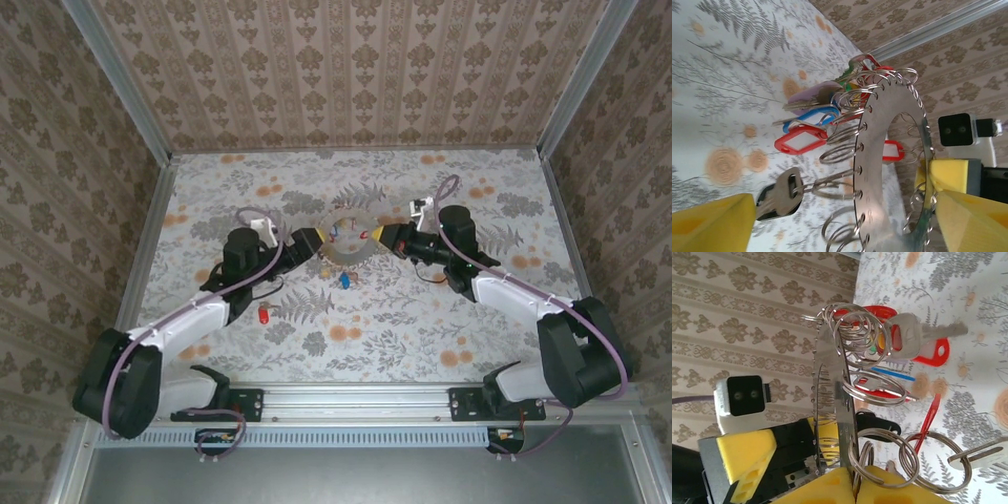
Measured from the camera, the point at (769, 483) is 24 centimeters away.
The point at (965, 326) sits 30 centimeters from the camera.
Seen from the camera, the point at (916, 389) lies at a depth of 37 centimeters.
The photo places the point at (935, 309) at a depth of 36 centimeters.
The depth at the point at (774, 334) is 73 centimeters.
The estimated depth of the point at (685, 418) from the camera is 66 centimeters.
